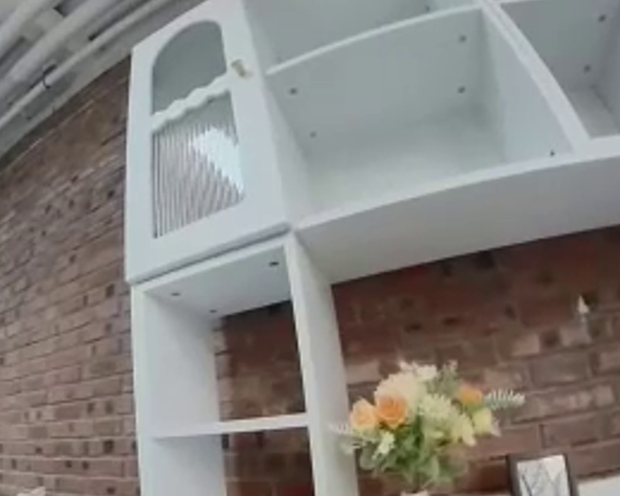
distance from camera to the surface at (x=118, y=218) = 1.07 metres.
the surface at (x=184, y=175) camera distance = 0.59 metres.
depth gap the surface at (x=60, y=129) vs the surface at (x=170, y=134) = 0.79 metres.
lens-to-surface at (x=335, y=485) distance = 0.39 metres.
the surface at (x=354, y=41) z distance from camera = 0.61 metres.
